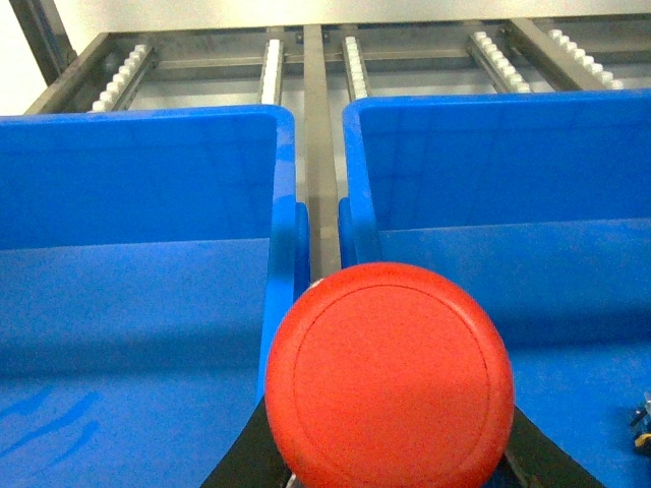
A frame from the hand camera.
Q1. Which of the red button near (389,375) and the surface at (190,276) is the camera farther from? Reply in plain English.
A1. Given the red button near (389,375) and the surface at (190,276), the farther one from the lens is the surface at (190,276).

Q2. Estimate depth: the surface at (344,343). Give it in centimeters. Reply in plain English.
A2. Measured from the camera, the surface at (344,343) is 6.4 cm away.

Q3. Please report the distance between the lens and the surface at (540,72). Give it in centimeters. Reply in plain English.
A3. Relative to the camera, the surface at (540,72) sits at a depth of 80.9 cm.

Q4. What's the depth to the surface at (232,26) in centimeters? Reply in plain English.
A4. The depth at the surface at (232,26) is 89.7 cm.

Q5. Which lies at the greater depth: the surface at (220,430) or the surface at (419,425)? Reply in plain English.
A5. Of the surface at (220,430) and the surface at (419,425), the more distant from the viewpoint is the surface at (220,430).

Q6. So how far is the red button near (389,375) from the surface at (190,276) in centimeters? Reply in plain English.
A6. The real-world distance between the red button near (389,375) and the surface at (190,276) is approximately 39.8 cm.

Q7. Taking depth into account, what's the distance between the surface at (232,26) and the surface at (220,430) in centimeters? Reply in plain English.
A7. Between the surface at (232,26) and the surface at (220,430), the distance is 86.8 cm.

Q8. Could you estimate how far the surface at (349,387) is from the camera in centimeters? Reply in plain English.
A8. The range from the camera to the surface at (349,387) is 6.2 cm.

